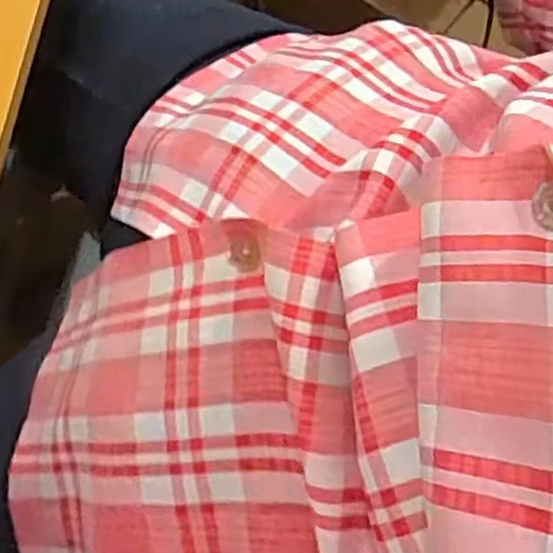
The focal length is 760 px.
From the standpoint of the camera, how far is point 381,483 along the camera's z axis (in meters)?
0.23

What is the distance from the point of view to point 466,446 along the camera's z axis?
19.4 cm

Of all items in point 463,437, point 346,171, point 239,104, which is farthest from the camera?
point 239,104

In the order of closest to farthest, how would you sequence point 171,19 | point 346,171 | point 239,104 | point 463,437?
point 463,437 < point 346,171 < point 239,104 < point 171,19

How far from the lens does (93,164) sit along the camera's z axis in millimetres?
464

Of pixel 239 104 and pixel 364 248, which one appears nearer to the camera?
pixel 364 248

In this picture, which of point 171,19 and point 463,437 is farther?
point 171,19

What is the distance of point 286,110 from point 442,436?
164mm

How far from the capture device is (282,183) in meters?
0.30

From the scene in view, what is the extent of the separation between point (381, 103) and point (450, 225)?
0.405 ft

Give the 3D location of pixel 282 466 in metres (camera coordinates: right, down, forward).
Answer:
(0.002, 0.063, 0.277)

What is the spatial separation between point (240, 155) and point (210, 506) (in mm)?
130

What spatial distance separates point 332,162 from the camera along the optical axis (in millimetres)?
299

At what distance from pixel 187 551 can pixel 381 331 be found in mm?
121

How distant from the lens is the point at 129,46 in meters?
0.47

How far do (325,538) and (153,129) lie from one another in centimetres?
20.9

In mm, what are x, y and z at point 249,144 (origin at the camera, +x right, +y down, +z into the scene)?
(-11, -54, 308)

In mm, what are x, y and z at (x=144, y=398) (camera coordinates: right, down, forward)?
(-50, 44, 303)

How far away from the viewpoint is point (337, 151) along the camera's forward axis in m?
0.30

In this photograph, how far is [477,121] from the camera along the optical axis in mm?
282

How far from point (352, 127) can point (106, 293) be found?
127 mm

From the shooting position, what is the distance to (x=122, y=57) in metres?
0.47
